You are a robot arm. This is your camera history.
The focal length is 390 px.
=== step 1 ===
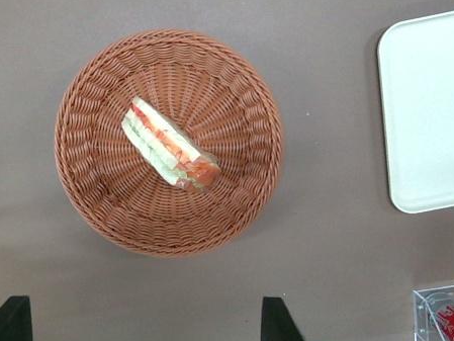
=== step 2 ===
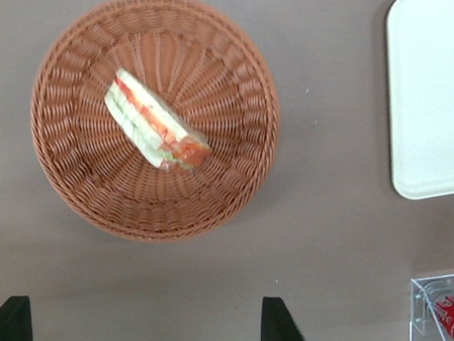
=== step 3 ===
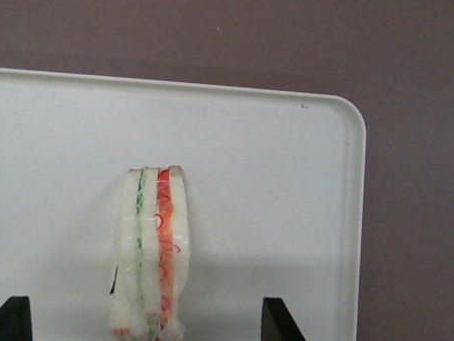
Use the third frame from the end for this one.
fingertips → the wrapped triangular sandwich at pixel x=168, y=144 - 300 mm
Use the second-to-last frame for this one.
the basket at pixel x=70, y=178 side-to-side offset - Left 124 mm
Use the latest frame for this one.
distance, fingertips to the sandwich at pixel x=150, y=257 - 123 mm
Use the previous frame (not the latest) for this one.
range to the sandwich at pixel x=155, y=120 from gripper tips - 271 mm
